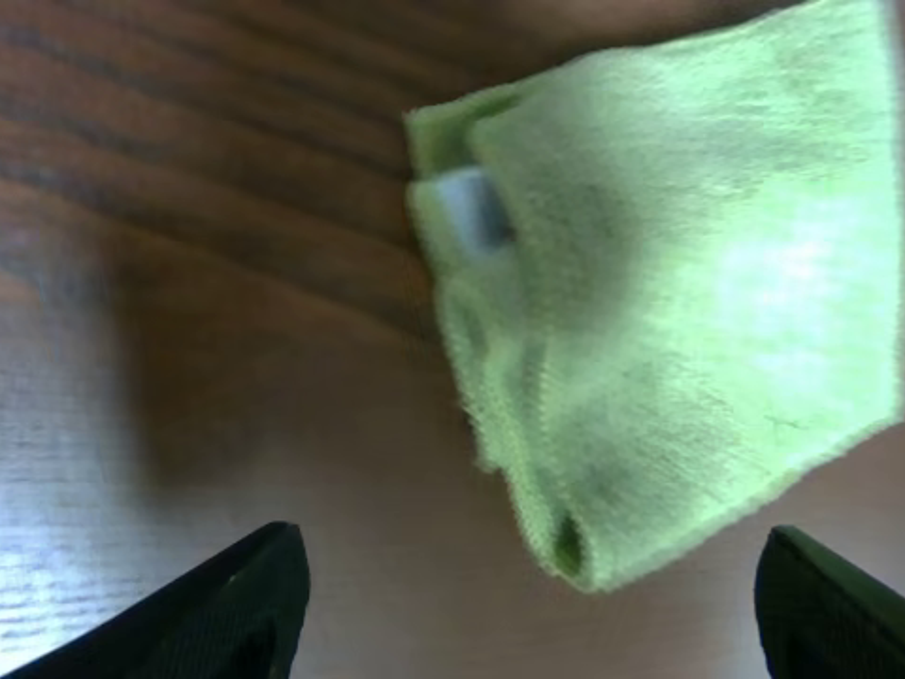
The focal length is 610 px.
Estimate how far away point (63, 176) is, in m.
0.114
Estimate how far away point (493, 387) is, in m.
0.140
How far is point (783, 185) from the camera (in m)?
0.145
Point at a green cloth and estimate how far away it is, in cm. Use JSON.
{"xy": [675, 332], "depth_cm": 14.1}
